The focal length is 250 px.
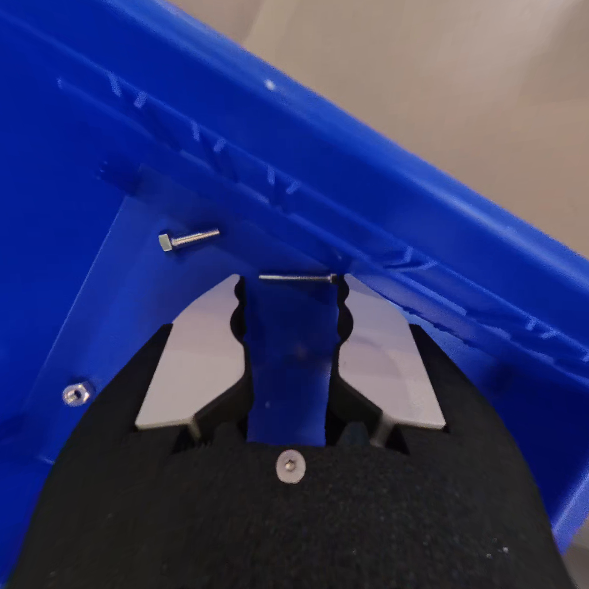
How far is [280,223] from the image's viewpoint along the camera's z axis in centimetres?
11.4

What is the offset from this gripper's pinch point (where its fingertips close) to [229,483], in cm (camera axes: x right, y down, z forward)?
(-1.1, 4.5, -9.7)

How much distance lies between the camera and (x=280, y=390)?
0.508 ft

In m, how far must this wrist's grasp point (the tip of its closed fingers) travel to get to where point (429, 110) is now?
0.127

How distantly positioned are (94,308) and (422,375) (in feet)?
0.556

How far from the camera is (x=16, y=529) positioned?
11.9cm

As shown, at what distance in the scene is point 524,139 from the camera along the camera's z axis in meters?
0.149

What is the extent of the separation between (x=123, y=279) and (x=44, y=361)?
2.58 inches

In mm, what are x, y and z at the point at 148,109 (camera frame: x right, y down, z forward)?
(-42, -54, 72)

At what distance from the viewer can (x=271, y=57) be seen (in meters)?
0.138

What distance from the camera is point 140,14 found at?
0.043m

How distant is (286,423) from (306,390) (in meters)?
0.024

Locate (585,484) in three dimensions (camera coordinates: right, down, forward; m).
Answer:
(0.137, 0.090, 0.116)

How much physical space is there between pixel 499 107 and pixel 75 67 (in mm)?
204

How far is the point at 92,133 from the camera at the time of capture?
106 mm

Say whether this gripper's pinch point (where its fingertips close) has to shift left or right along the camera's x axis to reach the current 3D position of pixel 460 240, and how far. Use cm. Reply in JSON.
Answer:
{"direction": "right", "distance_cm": 4.0}

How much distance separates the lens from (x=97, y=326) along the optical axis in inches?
5.68

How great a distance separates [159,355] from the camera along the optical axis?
0.257ft

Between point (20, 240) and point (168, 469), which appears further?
point (20, 240)

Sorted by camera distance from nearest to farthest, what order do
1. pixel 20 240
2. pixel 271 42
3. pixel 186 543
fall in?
pixel 186 543
pixel 20 240
pixel 271 42

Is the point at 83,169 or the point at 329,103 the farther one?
the point at 83,169

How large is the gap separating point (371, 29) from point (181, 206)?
146 millimetres

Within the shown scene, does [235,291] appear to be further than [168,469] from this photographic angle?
Yes

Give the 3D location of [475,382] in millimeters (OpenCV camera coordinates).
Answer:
(118, 57, 161)

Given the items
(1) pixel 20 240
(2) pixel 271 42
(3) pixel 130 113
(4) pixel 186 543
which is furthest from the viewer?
(2) pixel 271 42

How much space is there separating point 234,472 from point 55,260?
0.136 m

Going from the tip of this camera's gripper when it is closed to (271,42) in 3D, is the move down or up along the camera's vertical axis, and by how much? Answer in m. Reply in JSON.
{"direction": "up", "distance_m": 0.130}
